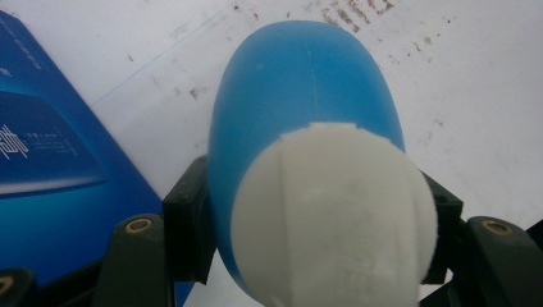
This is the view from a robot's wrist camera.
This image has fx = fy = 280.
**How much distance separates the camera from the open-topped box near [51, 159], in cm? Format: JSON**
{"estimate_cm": 15}

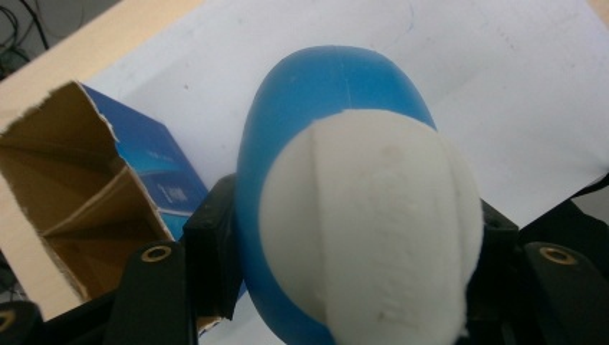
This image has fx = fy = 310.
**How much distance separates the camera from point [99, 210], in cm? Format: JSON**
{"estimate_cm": 30}

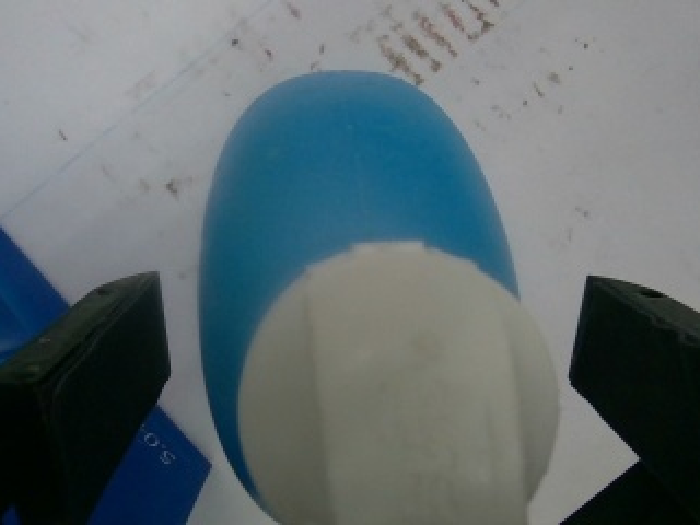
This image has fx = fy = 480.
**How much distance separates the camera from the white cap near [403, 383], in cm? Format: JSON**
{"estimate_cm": 4}

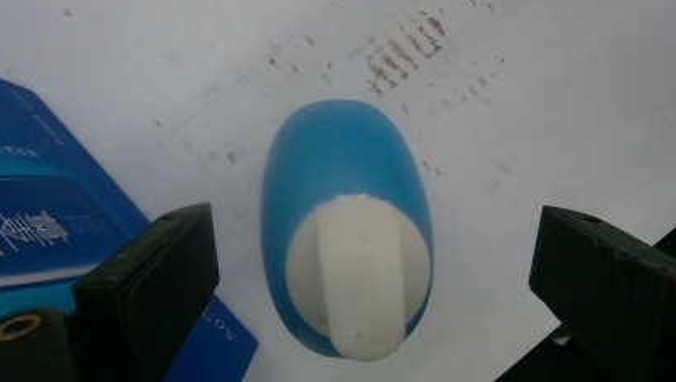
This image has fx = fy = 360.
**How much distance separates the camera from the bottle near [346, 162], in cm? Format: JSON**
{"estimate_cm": 10}

